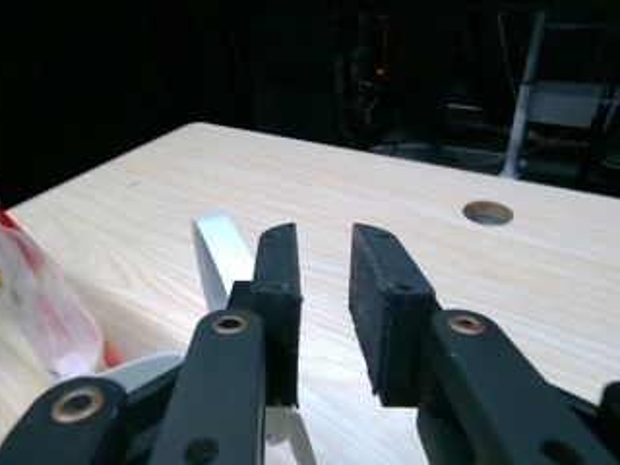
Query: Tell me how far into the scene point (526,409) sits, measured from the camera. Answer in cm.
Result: The distance from the camera to point (526,409) is 5.3 centimeters.
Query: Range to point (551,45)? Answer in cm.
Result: The distance from the camera to point (551,45) is 142.2 centimeters.
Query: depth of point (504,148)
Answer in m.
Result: In this image, the depth of point (504,148) is roughly 1.881 meters.
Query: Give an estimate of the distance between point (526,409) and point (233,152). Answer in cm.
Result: A string stretched from point (526,409) to point (233,152) would measure 62.7 centimeters.
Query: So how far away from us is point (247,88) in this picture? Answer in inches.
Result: From the lens, point (247,88) is about 64.3 inches away.
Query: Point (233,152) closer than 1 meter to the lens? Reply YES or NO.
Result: YES.
